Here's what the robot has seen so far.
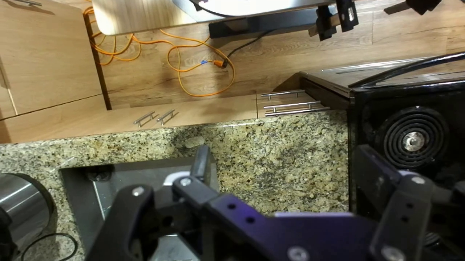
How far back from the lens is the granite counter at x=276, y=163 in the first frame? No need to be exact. Depth: 33 in.
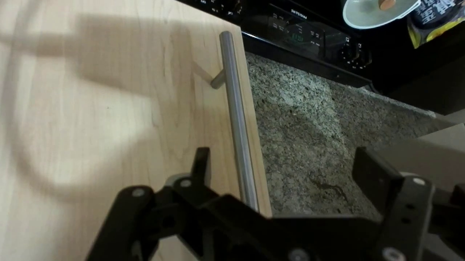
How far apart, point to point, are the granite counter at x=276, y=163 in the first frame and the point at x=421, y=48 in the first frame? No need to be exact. Roughly 54 in.
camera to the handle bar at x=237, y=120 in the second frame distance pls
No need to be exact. It's roughly 8 in from the lens.
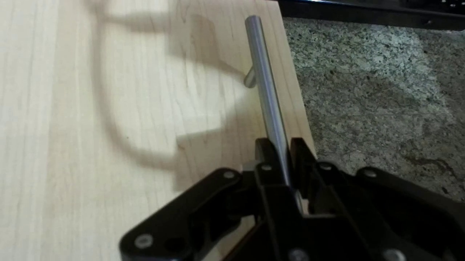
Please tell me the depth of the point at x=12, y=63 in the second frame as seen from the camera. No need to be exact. I'd say 6 in.
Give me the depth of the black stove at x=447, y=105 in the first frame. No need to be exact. Estimated at 27 in.
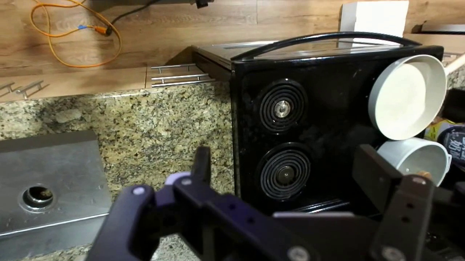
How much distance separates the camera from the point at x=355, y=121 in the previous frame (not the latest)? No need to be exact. The depth is 24 in.
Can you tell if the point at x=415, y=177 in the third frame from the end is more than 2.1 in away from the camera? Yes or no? Yes
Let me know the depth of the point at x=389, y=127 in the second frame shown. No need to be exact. Its depth is about 44 in.
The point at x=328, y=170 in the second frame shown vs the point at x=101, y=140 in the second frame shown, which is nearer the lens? The point at x=101, y=140 in the second frame shown is closest.
